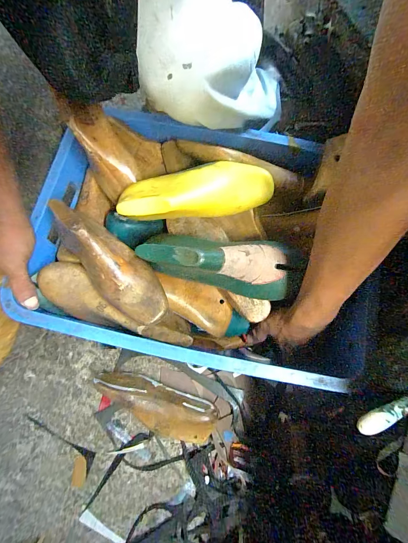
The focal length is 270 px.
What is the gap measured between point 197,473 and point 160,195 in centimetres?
54.2

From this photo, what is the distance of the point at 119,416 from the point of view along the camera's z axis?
1.874 ft

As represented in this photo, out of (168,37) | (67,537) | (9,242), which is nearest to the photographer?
(168,37)

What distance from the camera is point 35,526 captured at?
20.42 inches

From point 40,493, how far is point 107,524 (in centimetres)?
15.0

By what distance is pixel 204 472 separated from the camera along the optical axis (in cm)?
53.9

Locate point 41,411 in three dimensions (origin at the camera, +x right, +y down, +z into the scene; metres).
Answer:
(-0.349, 0.300, 0.576)

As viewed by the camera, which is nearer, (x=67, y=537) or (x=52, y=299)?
(x=52, y=299)

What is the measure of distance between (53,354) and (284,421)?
0.52 m

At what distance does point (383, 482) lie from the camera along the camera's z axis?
1.598 feet

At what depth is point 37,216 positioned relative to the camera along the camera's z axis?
0.41 m

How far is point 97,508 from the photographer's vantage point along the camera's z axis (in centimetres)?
53.0

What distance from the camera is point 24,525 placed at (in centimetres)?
52.1

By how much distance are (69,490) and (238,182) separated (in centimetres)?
67.0

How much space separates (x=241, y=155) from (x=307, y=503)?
25.14 inches

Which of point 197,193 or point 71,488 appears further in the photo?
point 71,488

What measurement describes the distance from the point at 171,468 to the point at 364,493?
364 millimetres

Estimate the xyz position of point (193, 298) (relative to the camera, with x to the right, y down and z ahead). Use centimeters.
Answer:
(-1.7, 4.4, 43.9)

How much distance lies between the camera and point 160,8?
24.3 cm

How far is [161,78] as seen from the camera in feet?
0.91

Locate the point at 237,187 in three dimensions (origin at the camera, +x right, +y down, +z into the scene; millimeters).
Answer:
(49, -124, 393)

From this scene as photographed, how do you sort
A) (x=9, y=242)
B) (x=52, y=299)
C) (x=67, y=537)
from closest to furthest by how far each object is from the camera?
(x=9, y=242) < (x=52, y=299) < (x=67, y=537)

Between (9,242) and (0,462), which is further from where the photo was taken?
(0,462)
